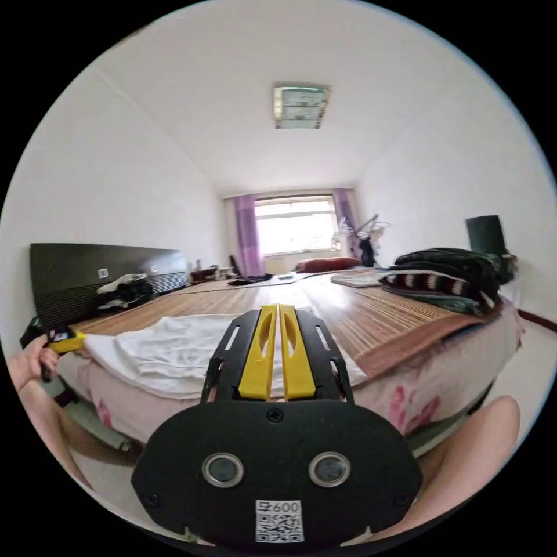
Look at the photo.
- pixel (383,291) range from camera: 0.71 m
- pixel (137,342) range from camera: 0.44 m
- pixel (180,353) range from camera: 0.42 m
